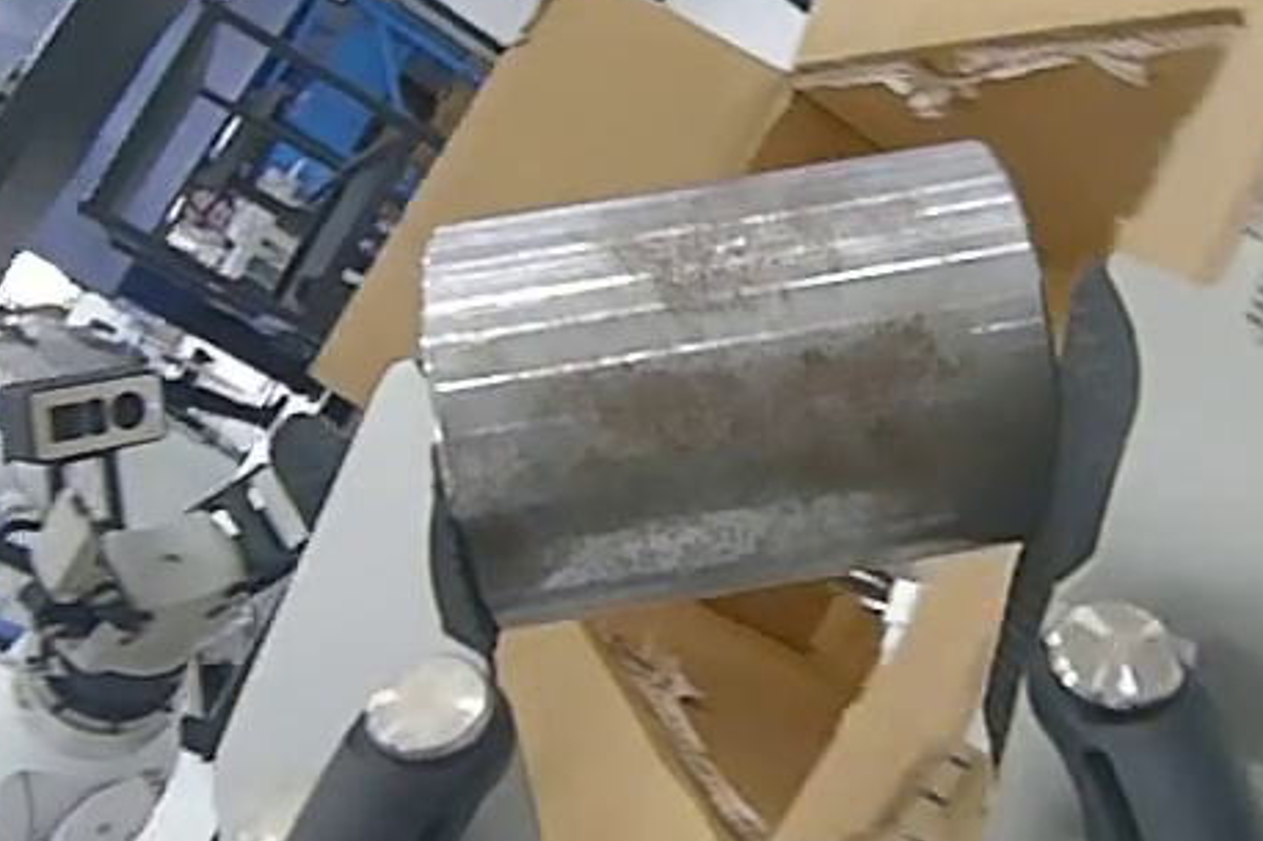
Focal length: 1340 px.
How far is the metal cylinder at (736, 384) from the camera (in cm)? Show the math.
Physical size: about 5.0 cm
Edge pixels: (439, 433), (1046, 334)
Size in the image = sqrt((1046 - 439)^2 + (433 - 334)^2) = 615 px
Depth = focal length * physical size / size in the image = 1340 * 5.0 / 615 = 10.9 cm
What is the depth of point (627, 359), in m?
0.11
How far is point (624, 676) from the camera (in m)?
0.41
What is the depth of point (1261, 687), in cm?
8.9
